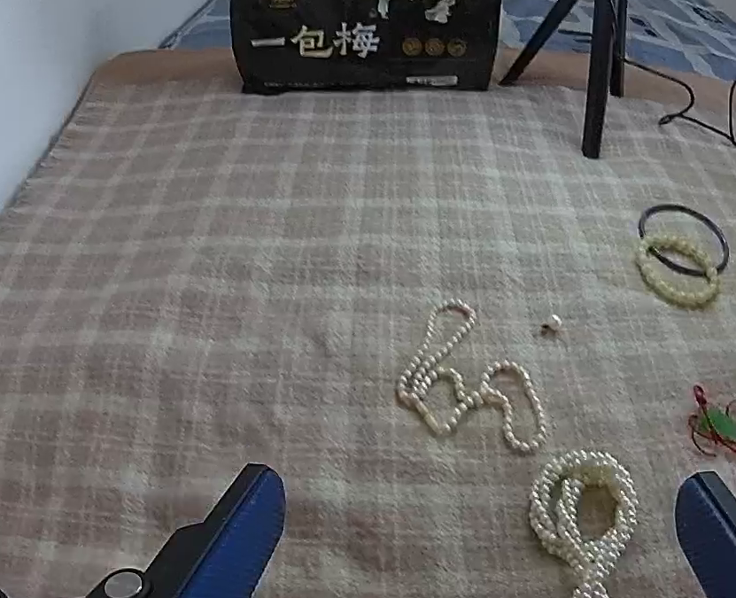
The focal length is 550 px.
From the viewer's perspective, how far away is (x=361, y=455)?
241 millimetres

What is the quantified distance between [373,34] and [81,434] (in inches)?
15.19

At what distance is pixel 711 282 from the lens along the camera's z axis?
306mm

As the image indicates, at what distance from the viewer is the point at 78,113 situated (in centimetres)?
46.7

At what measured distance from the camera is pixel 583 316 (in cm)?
29.3

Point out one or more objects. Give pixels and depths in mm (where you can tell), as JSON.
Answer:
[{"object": "thick twisted pearl necklace", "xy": [593, 565]}, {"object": "checked blanket", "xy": [208, 299], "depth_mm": 305}, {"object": "thinner pearl strand", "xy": [465, 384]}]

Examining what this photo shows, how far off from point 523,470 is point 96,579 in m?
0.205

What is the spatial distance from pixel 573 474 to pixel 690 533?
0.467 ft

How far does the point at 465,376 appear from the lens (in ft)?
0.885

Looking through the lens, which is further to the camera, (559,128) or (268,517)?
(559,128)

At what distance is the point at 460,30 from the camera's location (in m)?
0.441

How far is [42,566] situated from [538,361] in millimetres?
275

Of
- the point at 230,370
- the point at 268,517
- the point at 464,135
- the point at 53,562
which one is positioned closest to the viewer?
the point at 268,517

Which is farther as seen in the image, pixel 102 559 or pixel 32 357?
pixel 32 357

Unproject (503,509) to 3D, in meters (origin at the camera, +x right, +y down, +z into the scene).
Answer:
(0.057, 0.092, 0.221)

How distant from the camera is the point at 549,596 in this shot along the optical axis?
193 mm

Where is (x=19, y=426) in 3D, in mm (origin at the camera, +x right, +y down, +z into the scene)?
(-194, 64, 249)

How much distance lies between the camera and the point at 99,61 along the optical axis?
1.695 feet
